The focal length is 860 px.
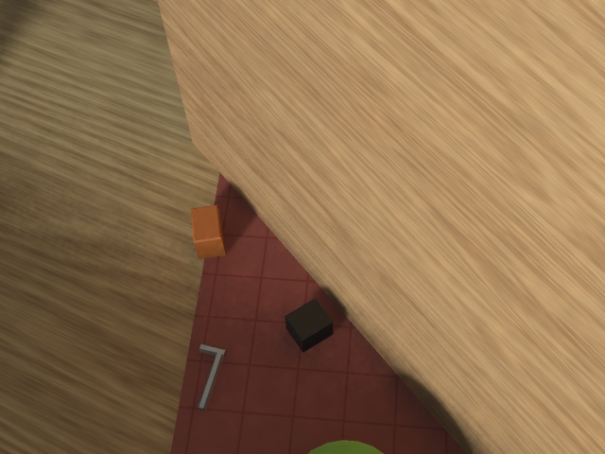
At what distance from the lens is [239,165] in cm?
66.7

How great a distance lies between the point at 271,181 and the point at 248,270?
3.63 inches

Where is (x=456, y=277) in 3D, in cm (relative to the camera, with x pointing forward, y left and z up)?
(44.7, -8.0, -2.6)

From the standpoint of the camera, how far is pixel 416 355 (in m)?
0.570

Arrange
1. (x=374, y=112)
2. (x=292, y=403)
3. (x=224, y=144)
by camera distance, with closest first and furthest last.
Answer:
(x=374, y=112) → (x=292, y=403) → (x=224, y=144)

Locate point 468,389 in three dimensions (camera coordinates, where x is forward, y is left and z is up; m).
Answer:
(0.525, -0.101, -0.099)

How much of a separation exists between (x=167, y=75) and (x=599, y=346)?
0.525 meters

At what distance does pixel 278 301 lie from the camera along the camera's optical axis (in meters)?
0.664

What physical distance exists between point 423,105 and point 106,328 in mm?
375

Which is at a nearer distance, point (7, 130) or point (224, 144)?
point (224, 144)

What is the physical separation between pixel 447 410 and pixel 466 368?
8.4 centimetres

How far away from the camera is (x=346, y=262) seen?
58.2 cm

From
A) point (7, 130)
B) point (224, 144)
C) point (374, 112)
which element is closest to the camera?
point (374, 112)

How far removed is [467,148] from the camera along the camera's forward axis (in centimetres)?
36.3

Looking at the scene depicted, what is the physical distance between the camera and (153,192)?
0.722 meters

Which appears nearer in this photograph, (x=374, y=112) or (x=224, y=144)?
(x=374, y=112)

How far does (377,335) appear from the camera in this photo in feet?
2.023

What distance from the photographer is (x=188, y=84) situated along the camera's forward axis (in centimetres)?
65.7

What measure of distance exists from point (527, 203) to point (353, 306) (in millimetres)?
292

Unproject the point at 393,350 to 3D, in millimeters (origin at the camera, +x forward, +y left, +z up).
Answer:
(605, -64, -87)

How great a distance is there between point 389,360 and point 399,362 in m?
0.017

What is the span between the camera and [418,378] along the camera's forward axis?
0.595m
